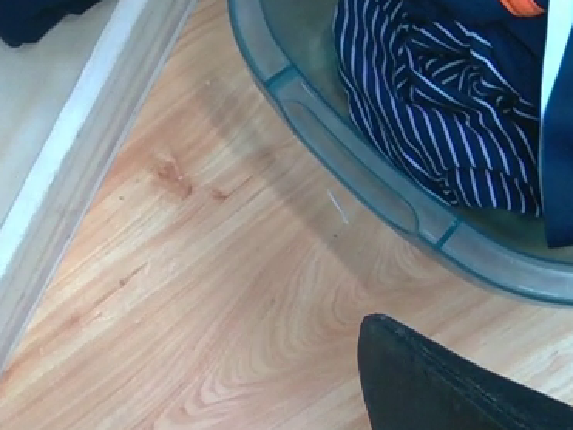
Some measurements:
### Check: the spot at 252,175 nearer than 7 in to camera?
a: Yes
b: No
b: No

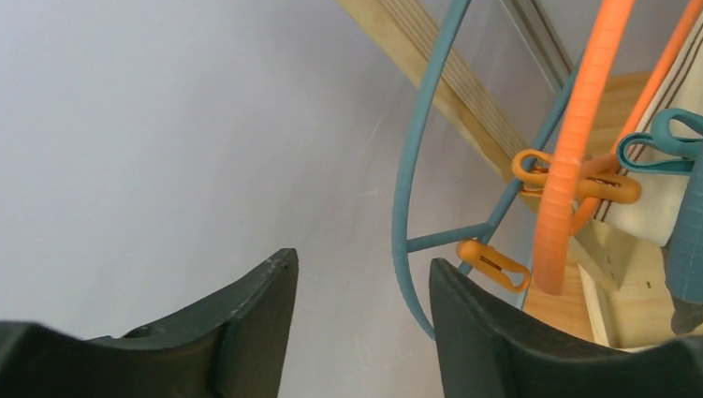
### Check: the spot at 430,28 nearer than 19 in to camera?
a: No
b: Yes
b: Yes

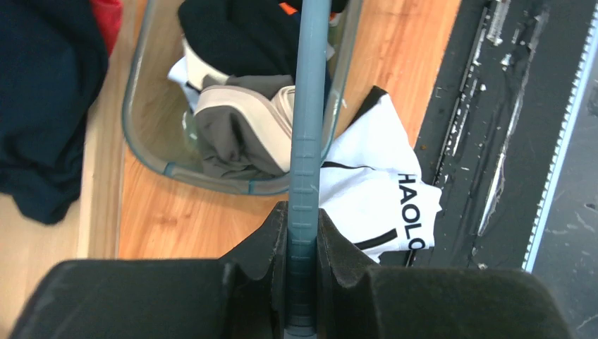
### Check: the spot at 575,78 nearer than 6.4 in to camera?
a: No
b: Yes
a: No

